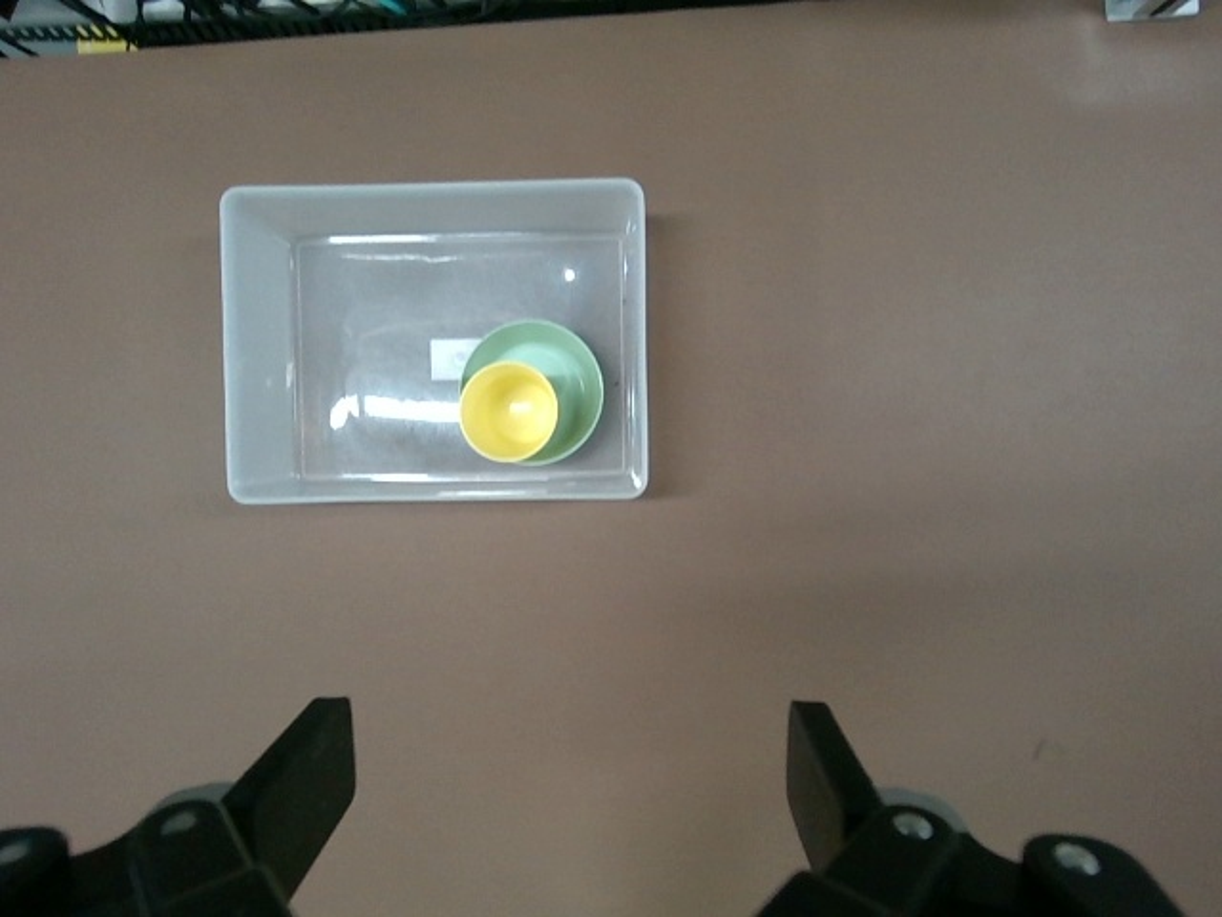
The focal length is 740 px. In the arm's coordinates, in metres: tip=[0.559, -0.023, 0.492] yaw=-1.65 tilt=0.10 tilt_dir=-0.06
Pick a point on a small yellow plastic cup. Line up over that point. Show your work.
Small yellow plastic cup: pixel (506, 405)
Spot straight below the gripper: (608, 542)
Gap right in the picture ≈ -0.074 m
Gap up in the picture ≈ 0.115 m
Picture right, in the arm's axes = (cos(yaw), sin(yaw)) = (cos(-1.65), sin(-1.65)) = (-0.079, -0.997)
Picture up, in the arm's axes = (-sin(yaw), cos(yaw)) = (0.997, -0.079)
Move = gap right · picture right + gap up · picture up = -0.074 · (-0.079, -0.997) + 0.115 · (0.997, -0.079) = (0.121, 0.065) m
New position = tip + move = (0.559, -0.023) + (0.121, 0.065) = (0.680, 0.042) m
Length of the move = √(0.121² + 0.065²) = 0.137 m
Lined up to begin with (within 0.02 m)? 0.137 ≥ 0.02, so no
